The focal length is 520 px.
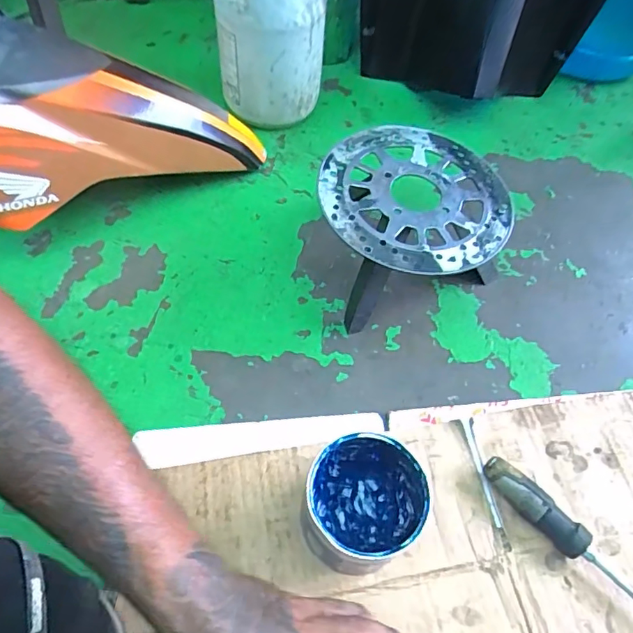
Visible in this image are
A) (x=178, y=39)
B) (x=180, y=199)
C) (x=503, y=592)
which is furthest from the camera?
(x=178, y=39)

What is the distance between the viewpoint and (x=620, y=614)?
1.523 feet

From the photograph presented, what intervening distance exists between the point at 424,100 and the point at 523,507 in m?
0.653

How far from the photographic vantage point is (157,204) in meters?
0.711

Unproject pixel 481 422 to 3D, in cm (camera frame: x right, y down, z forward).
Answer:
(18.0, 11.5, 56.2)

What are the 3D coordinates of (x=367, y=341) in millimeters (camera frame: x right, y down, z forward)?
(60, 29, 611)

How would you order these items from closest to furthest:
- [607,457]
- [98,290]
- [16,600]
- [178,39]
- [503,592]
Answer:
[16,600] → [503,592] → [607,457] → [98,290] → [178,39]

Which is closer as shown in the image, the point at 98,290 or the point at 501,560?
the point at 501,560

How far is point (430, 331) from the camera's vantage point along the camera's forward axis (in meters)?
0.625

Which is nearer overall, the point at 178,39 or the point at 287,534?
the point at 287,534

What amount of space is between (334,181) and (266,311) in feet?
0.563

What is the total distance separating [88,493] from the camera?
0.295 meters

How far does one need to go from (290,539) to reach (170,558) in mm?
190

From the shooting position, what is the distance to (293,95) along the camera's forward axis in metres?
0.734

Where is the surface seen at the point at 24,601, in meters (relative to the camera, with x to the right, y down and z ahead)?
(-0.228, 0.223, 0.402)

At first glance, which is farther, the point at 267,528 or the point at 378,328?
the point at 378,328

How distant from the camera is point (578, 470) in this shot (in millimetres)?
535

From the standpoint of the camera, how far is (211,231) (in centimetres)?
68.7

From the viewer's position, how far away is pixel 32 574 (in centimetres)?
41.7

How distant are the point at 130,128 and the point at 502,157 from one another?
55.5 cm

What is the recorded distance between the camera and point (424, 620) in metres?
0.450

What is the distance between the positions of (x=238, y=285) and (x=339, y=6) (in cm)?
49.3

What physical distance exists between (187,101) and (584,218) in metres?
0.580
